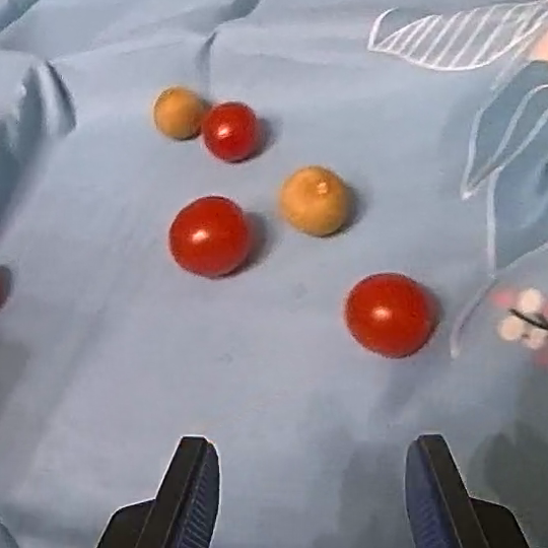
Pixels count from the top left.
Could you estimate how far the red tomato seen at column 210, row 234 is from the camera?
a: 23.1 cm
b: 108.6 cm
c: 50.1 cm
a
To pick up the red tomato seen at column 210, row 234, how wide is it across?
a: 1.5 cm
b: 0.8 cm
c: 3.1 cm
d: 6.4 cm
c
